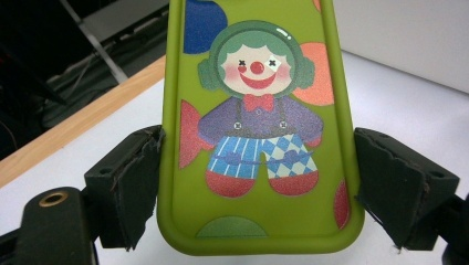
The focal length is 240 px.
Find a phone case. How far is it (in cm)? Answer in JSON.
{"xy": [259, 179], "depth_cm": 8.2}
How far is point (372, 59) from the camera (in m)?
0.29
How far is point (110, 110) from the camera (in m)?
0.39
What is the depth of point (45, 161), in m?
0.33
